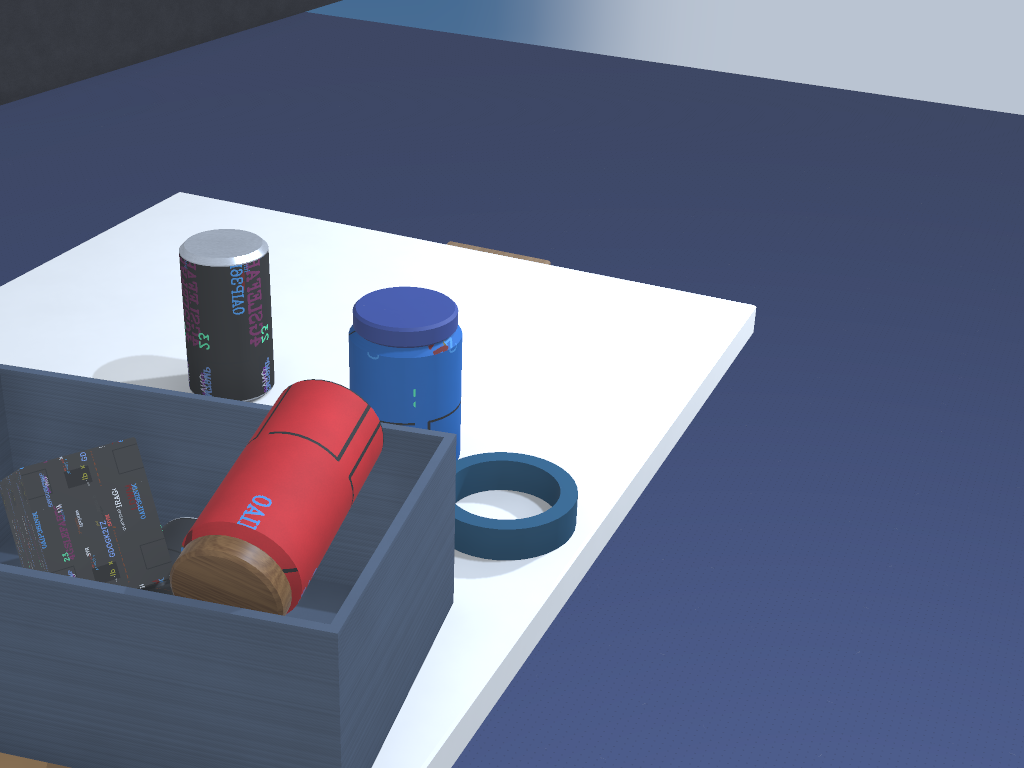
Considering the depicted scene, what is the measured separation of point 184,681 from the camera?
0.739 m

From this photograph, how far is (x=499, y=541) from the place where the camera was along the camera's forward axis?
96.6 centimetres

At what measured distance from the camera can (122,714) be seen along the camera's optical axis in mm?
760

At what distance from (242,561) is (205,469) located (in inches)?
8.48

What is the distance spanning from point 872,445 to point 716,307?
62.87 inches

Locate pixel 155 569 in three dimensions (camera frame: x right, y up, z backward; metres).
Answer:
(-0.195, -0.101, -0.815)

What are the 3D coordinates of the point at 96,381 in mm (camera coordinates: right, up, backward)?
(-255, 2, -918)

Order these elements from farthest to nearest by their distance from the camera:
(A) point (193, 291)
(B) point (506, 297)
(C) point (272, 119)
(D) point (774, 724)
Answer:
(C) point (272, 119), (D) point (774, 724), (B) point (506, 297), (A) point (193, 291)

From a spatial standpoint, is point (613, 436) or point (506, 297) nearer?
point (613, 436)

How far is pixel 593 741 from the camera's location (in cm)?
207.4

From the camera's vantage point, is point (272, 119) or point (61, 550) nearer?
point (61, 550)

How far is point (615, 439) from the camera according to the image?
1.120m

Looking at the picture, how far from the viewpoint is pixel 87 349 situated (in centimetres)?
122.5

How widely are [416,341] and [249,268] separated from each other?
172mm

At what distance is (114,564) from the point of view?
0.807 meters

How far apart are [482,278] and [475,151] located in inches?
117.32

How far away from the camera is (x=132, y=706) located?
756 millimetres
